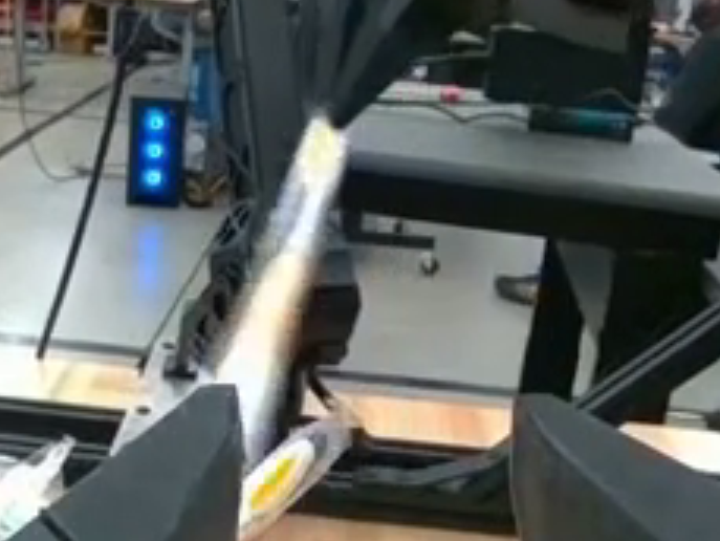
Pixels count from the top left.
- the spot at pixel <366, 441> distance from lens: 66.1 cm
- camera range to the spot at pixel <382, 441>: 66.4 cm
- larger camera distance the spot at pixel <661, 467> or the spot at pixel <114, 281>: the spot at pixel <114, 281>
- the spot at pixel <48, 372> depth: 71.1 cm
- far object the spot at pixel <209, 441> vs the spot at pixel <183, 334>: the spot at pixel <183, 334>
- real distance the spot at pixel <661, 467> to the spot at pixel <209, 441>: 3.9 cm
